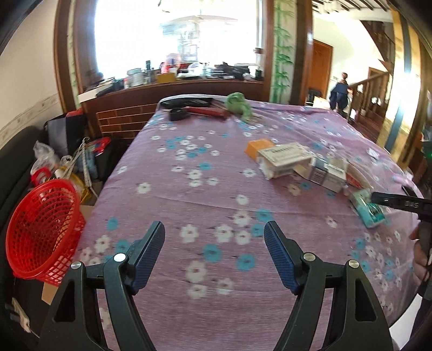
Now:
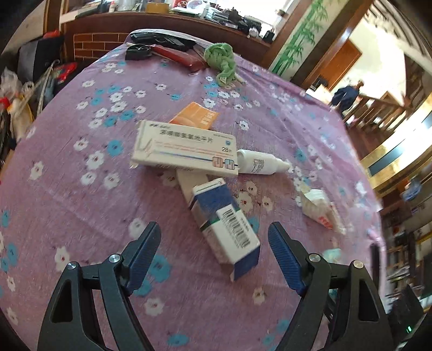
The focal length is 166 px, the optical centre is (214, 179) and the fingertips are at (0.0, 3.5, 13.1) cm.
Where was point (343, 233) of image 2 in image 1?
[371, 183]
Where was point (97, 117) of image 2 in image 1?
[179, 154]
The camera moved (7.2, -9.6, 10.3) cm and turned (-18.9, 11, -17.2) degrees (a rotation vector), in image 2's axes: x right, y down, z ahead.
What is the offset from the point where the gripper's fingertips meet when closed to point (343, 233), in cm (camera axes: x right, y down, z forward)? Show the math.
Same point in image 1: (371, 183)
Lens distortion: large, but it has little effect on this depth
Corrected for the turn = (371, 183) rotated by (18.9, -11, 17.2) degrees = (321, 168)
Shift in y = 168 - 233 = -65 px
Pixels from centre = 168 - 179 = -11 px
Depth = (focal length * move down - pixels from centre * move ahead) / shift = (166 * (-9.6) - (-11) * 10.3) / (-65) = (-1593.6 - (-113.3)) / (-65) = -1480.3 / (-65) = 22.8 cm
Right of the camera ~ 24.0 cm
Down from the camera ~ 10.0 cm
Offset = (right, down, depth) - fingertips = (24.0, 10.0, 22.8) - (0.0, 3.5, 13.1) = (24.0, 6.5, 9.7) cm
If I closed now, would that point be between the fingertips? no
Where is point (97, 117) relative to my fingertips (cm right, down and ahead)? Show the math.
Same point in image 1: (179, 154)
Lens distortion: too large to triangulate
Depth by eye ~ 18.3 cm
Right of the camera ~ -17.0 cm
Down from the camera ~ -9.0 cm
Offset = (right, down, depth) - fingertips = (-17.0, -9.0, 18.3) - (0.0, 3.5, 13.1) = (-17.0, -12.5, 5.2) cm
If I closed now, would that point be between the fingertips? no
